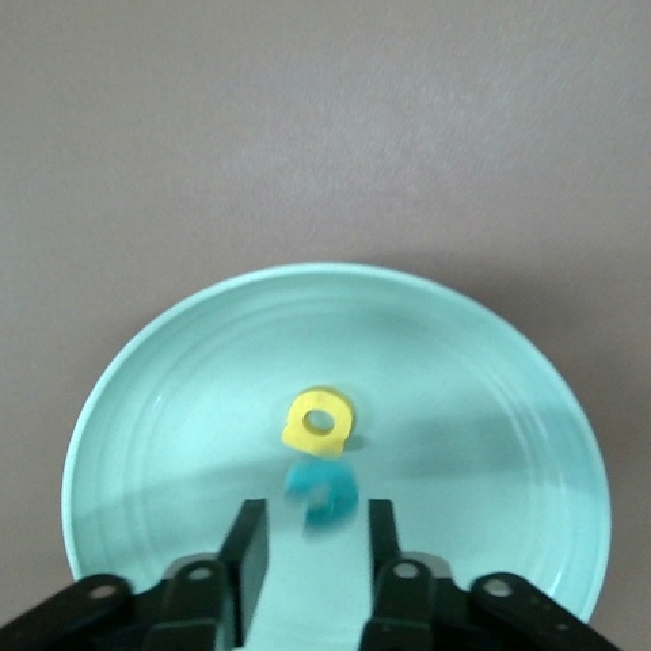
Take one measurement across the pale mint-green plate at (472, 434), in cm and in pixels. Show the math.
True size ≈ 18.5 cm
Opposite edges: (68, 457), (600, 457)
Size in pixels = 600 − 68 = 532 px
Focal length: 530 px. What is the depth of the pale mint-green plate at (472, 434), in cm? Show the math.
Distance = focal length × true size / size in pixels = 530 × 18.5 / 532 = 18.4 cm
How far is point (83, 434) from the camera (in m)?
0.19
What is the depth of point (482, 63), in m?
0.18
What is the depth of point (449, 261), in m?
0.19
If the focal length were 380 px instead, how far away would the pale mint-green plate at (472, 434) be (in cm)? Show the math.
Distance = focal length × true size / size in pixels = 380 × 18.5 / 532 = 13.2 cm
